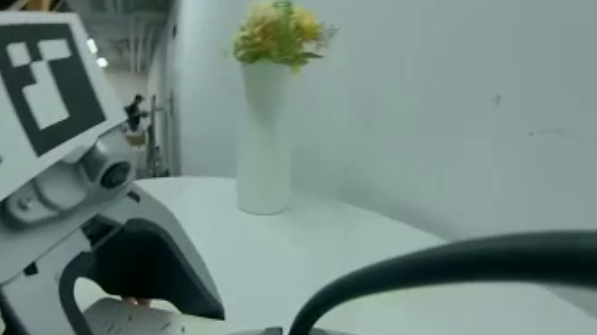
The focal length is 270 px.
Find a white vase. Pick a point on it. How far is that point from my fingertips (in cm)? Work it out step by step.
Where the fingertips would meet: pixel (275, 326), depth ≈ 10.7 cm
White vase: pixel (263, 151), depth ≈ 42.2 cm
Forward = object depth − fingertip depth = 42.2 − 10.7 = 31.5 cm
Right of the fingertips ≈ -3.9 cm
Down from the fingertips ≈ -12.5 cm
Distance = √(forward² + right² + down²) = √(31.5² + (-3.9)² + (-12.5)²) = 34.1 cm
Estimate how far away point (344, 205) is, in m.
0.515
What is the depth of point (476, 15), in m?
0.315
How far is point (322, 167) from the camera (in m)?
0.668
